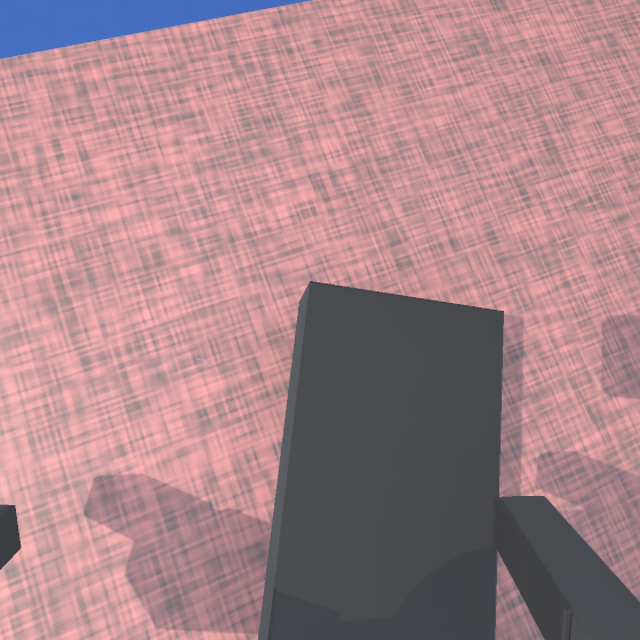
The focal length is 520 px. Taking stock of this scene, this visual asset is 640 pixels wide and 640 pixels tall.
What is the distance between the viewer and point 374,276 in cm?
16.6

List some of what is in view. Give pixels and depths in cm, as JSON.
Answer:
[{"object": "box", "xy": [386, 471], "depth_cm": 12.9}]

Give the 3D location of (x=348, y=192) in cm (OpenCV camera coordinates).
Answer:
(0.9, -4.2, 17.1)

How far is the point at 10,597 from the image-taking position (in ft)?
0.429

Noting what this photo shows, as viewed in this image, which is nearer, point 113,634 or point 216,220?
point 113,634

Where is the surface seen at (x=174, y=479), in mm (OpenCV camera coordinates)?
(-40, 44, 143)

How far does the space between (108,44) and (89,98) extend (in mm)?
21

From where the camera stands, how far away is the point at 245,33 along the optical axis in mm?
177

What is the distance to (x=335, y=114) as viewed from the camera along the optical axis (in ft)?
0.578

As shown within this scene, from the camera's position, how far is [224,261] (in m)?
0.159

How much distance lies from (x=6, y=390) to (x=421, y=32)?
181 mm

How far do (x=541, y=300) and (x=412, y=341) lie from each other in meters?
0.063

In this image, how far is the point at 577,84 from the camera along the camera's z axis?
196 millimetres

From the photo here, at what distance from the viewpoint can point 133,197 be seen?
15.8 cm

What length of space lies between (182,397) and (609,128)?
18.2 centimetres

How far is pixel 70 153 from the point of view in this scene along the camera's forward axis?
0.158 m

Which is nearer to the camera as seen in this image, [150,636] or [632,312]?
[150,636]

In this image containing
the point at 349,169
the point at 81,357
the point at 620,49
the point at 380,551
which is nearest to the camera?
the point at 380,551
